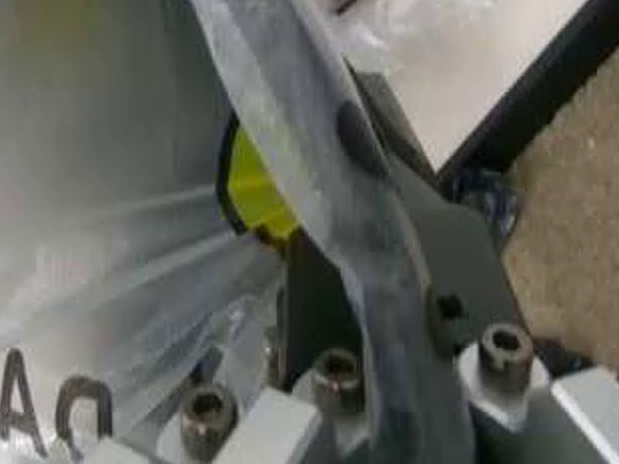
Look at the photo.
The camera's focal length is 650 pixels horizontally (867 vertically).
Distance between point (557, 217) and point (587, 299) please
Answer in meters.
About 0.057 meters, straight-line.
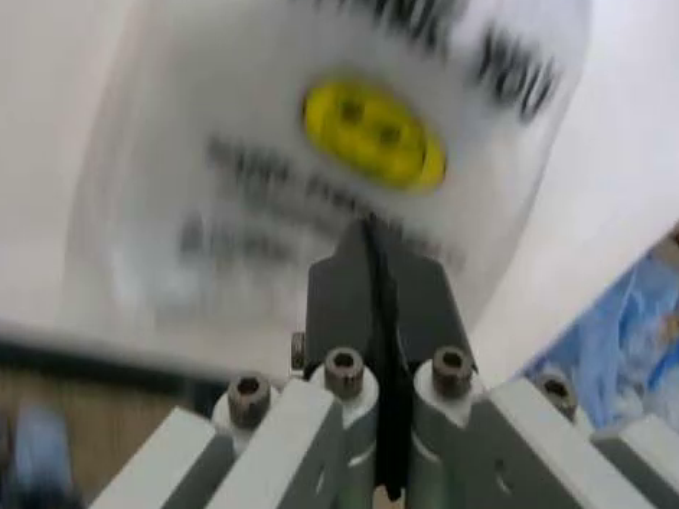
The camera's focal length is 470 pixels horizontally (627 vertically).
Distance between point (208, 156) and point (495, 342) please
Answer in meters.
About 0.504 meters, straight-line.
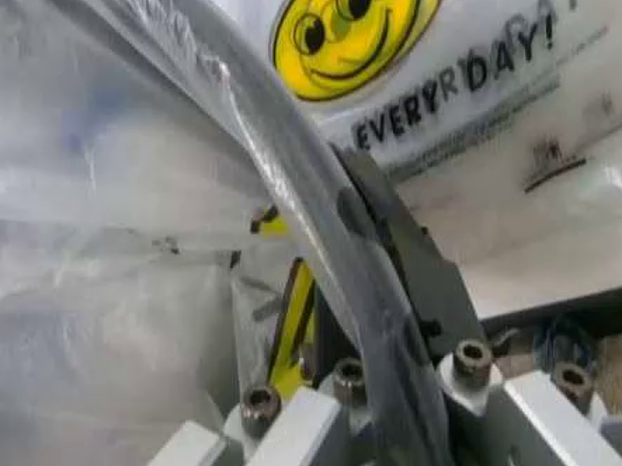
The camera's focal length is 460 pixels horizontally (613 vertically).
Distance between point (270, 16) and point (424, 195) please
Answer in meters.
About 0.140 meters, straight-line.
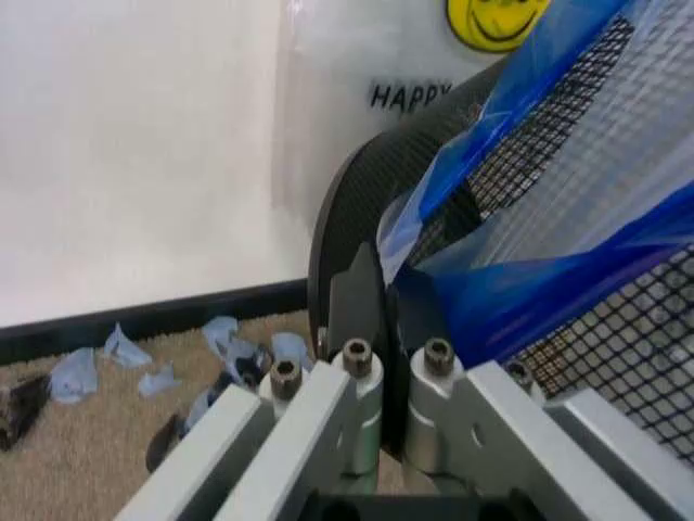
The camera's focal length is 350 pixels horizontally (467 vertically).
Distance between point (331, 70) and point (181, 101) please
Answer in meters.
About 0.147 meters, straight-line.
